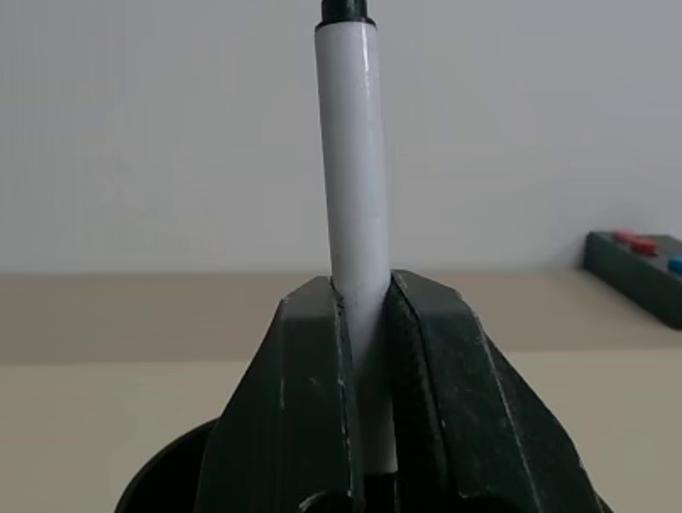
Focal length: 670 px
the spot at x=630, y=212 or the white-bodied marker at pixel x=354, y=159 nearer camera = the white-bodied marker at pixel x=354, y=159
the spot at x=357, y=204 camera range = 92 millimeters
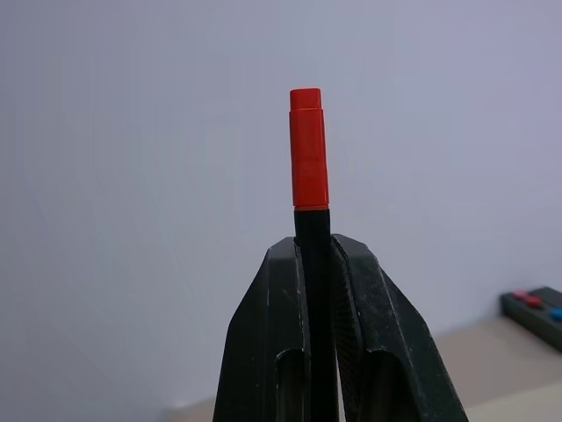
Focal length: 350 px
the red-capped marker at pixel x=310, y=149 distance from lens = 99 millimeters
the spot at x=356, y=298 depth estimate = 69 millimeters
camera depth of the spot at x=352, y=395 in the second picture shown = 66 millimeters
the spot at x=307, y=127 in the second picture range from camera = 99 millimeters
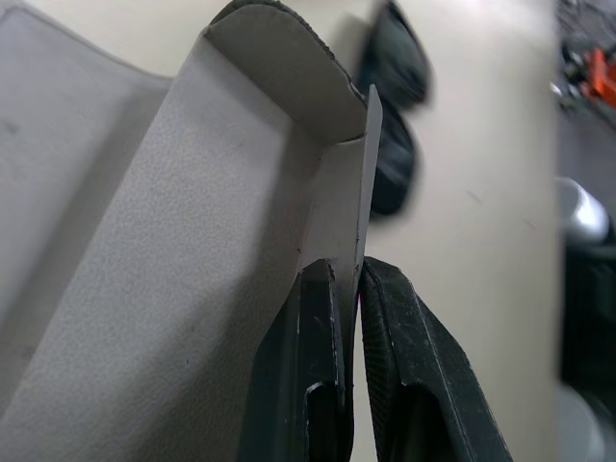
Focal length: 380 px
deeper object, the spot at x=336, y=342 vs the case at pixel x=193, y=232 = the case at pixel x=193, y=232
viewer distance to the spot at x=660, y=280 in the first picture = 578 millimeters
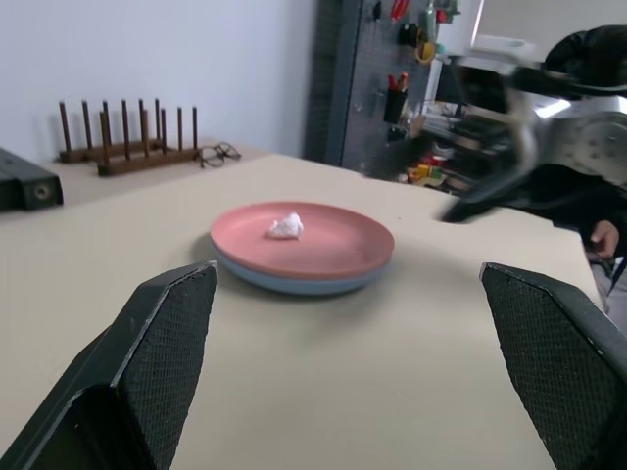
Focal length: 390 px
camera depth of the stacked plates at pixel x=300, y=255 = 419 millimeters
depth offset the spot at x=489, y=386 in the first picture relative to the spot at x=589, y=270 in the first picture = -627 millimeters
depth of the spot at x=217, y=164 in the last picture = 750 millimeters
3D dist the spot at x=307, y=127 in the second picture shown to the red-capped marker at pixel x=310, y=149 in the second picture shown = 6 millimeters
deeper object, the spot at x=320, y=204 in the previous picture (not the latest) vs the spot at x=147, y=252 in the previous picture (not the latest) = the spot at x=320, y=204 in the previous picture (not the latest)
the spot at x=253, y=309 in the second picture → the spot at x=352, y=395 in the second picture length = 25 millimeters
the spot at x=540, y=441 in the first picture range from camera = 65 millimeters
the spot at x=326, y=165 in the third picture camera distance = 136 millimeters
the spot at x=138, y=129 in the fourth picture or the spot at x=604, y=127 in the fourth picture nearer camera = the spot at x=604, y=127 in the fourth picture
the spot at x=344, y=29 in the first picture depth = 91 millimeters
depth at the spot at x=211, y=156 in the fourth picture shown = 794 millimeters
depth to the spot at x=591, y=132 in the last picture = 279 millimeters
